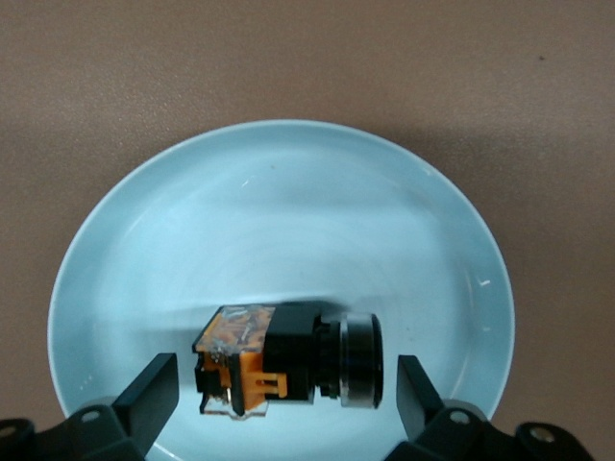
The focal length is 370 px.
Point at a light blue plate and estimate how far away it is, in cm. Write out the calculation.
Pixel: (282, 210)
Endpoints: (54, 291), (510, 291)
Size in the image = 510 - 54 = 456 px
Physical size: about 17.6 cm
Distance from the camera = focal length * physical size / size in the image = 370 * 17.6 / 456 = 14.3 cm
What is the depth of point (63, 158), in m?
0.14
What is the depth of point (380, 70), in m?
0.15
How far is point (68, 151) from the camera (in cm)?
14.4
